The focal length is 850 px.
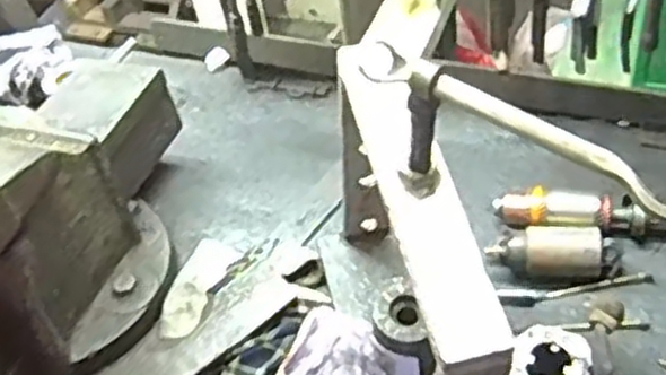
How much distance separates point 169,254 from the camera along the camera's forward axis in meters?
0.96

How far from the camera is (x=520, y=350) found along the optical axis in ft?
2.37

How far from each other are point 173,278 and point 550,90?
514 mm

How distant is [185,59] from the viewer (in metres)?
1.24

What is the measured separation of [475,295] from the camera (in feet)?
1.88

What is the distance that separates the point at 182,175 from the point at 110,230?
205 millimetres

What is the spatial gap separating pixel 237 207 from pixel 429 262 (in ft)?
1.60

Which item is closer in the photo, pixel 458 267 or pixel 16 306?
pixel 458 267

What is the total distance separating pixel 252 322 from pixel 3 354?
0.756 feet

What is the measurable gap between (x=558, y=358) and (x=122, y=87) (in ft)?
1.82

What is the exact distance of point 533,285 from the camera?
885 millimetres

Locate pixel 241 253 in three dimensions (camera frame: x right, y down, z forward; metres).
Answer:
(-0.101, 0.074, 0.975)

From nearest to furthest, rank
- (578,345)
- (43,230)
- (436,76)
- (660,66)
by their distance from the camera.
1. (436,76)
2. (578,345)
3. (43,230)
4. (660,66)

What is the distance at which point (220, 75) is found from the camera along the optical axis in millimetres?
1212

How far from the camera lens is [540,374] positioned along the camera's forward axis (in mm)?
707

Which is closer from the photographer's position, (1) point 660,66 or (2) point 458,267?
(2) point 458,267

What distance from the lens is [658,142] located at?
1.00 meters

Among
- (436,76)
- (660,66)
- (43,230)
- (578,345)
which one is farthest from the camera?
(660,66)

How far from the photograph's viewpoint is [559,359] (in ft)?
2.32

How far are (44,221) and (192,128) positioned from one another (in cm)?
36.9

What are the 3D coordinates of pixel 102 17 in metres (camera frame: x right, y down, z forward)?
(-0.404, -0.301, 1.541)

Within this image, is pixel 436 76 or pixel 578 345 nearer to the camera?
pixel 436 76

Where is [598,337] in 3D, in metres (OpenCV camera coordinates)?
(0.234, 0.132, 0.732)
